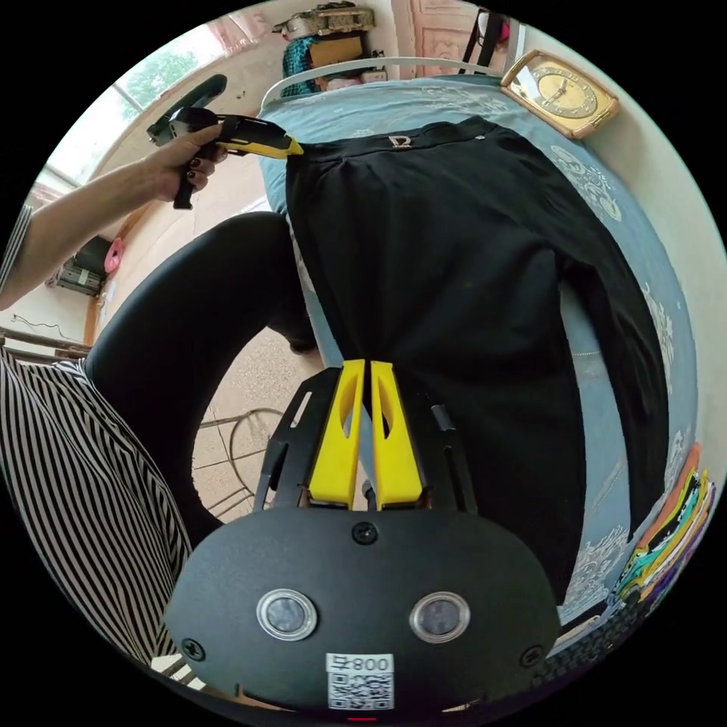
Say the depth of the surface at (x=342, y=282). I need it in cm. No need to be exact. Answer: That's 21 cm.
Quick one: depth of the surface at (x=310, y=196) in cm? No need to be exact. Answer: Maybe 22 cm.
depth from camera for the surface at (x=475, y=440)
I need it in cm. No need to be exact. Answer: Roughly 20 cm.
